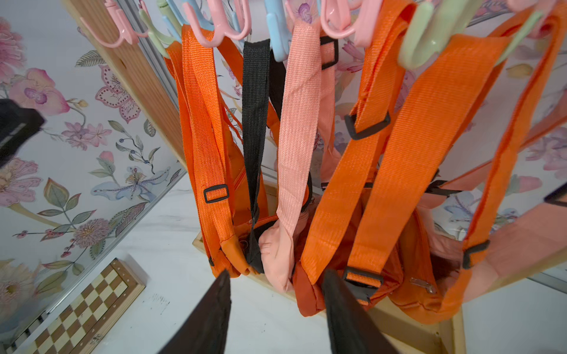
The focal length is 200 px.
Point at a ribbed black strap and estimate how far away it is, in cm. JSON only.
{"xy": [257, 50], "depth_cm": 19.1}
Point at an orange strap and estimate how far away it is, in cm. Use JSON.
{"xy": [382, 74], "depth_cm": 12.8}
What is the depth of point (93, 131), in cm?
54.7
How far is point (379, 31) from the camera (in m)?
0.12
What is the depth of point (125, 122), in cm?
60.3
